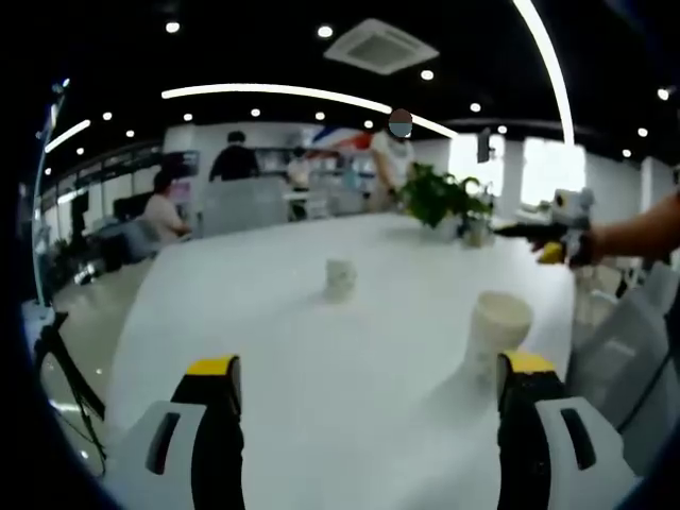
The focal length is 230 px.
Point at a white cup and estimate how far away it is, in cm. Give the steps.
Pixel: (341, 273)
Edges: (327, 280), (355, 281)
Apparent size = sqrt((355 - 327)**2 + (281 - 280)**2) = 28 px
Physical size ~ 5.4 cm
Depth = focal length * physical size / apparent size = 230 * 5.4 / 28 = 44.4 cm
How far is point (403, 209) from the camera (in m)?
1.569
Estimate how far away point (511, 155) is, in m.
4.168
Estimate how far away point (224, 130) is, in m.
3.639
